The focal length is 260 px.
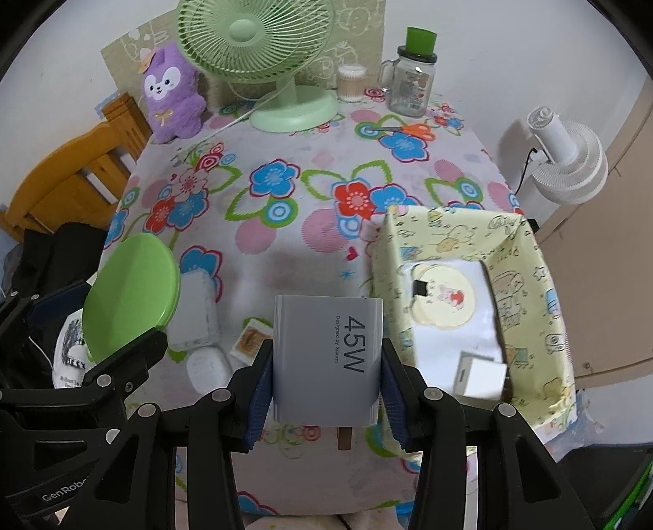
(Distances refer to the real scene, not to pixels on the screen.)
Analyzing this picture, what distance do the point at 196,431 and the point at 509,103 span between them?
88.9 cm

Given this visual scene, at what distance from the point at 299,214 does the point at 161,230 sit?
0.707ft

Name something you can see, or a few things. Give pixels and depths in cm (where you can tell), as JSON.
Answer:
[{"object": "yellow patterned storage box", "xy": [532, 279], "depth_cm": 18.4}, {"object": "white fan", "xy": [565, 163]}, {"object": "white cube charger", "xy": [480, 375], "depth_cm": 19.7}, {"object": "small white box", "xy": [250, 340], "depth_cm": 23.5}]

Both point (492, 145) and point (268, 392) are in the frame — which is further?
point (492, 145)

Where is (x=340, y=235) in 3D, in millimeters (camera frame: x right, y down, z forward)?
(16, -35, 308)

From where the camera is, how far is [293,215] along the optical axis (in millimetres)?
325

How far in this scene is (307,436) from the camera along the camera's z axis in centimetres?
21.1

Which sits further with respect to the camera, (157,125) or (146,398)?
(157,125)

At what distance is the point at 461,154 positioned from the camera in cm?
38.0

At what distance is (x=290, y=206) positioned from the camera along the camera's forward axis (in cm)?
33.2

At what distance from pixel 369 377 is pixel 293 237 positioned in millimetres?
236

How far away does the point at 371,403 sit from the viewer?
0.304 feet

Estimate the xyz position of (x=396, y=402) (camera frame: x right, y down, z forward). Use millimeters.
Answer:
(24, 46, 75)

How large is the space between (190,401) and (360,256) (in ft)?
0.852

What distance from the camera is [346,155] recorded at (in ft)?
1.225

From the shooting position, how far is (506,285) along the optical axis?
0.729ft

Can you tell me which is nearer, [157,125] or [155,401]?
[155,401]

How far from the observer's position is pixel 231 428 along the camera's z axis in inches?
2.38
